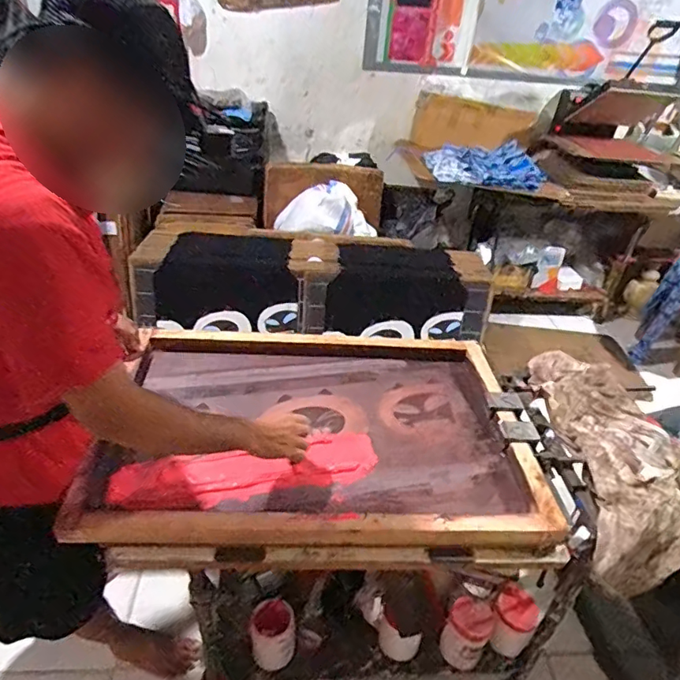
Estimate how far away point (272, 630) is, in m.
1.198
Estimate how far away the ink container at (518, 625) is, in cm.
129.9
